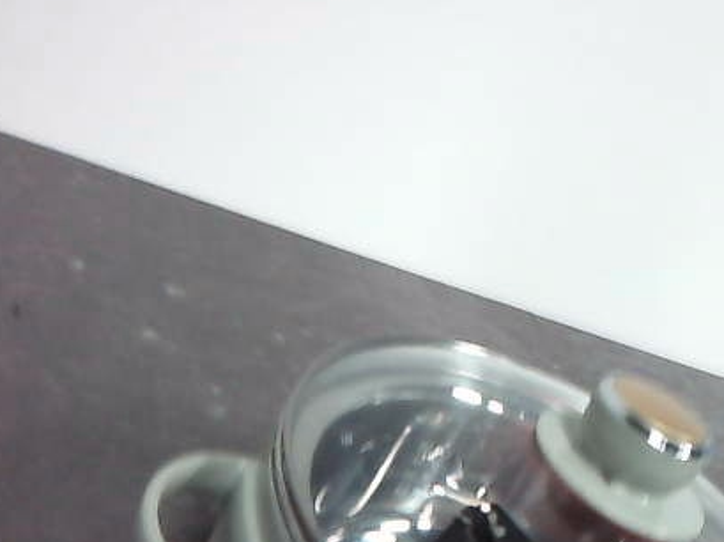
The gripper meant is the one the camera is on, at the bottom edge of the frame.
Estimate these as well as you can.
Quick check: fingertips to the lid @ 418,459, along the approach axis, how far?
About 0.215 metres
My fingers vs the lid @ 418,459: how far apart, left to right?
Left by 0.029 metres
How far must the end effector move forward until its tips are level with the knob @ 645,436?
About 0.127 metres
